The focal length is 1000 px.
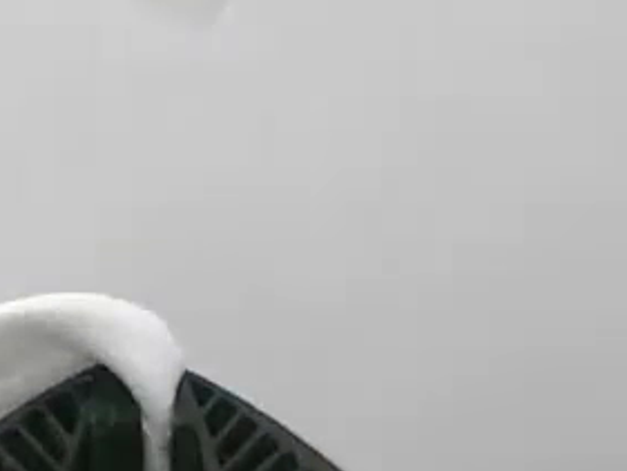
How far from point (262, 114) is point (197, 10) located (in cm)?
7.0

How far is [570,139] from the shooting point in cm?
59.4

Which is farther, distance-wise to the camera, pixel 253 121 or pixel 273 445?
pixel 253 121

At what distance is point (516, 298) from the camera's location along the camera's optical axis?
0.63 metres

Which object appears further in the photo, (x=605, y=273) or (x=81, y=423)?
(x=605, y=273)

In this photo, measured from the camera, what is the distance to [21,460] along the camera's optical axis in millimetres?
108

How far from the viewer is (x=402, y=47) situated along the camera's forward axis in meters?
0.57

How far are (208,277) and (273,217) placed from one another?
0.180 feet

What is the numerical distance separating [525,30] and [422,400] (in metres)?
0.24

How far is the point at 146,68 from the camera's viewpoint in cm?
56.3

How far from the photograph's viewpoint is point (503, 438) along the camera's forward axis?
2.169ft

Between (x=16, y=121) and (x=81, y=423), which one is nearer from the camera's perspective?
(x=81, y=423)

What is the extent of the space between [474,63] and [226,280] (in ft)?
0.63

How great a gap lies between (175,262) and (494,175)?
19.6 cm

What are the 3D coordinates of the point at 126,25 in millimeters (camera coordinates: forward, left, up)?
(553, 105, 118)

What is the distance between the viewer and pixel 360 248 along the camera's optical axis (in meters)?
0.61

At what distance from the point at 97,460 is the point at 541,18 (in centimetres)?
50.2

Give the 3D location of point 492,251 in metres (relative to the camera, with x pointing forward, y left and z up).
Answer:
(0.614, -0.106, -0.009)

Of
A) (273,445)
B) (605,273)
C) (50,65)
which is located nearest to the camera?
(273,445)

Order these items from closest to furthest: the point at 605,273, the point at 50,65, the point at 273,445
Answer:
1. the point at 273,445
2. the point at 50,65
3. the point at 605,273

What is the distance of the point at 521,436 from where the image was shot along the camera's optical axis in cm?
66.1

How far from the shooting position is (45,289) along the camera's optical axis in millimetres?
601

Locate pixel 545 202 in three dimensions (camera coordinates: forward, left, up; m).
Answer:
(0.606, -0.136, 0.020)
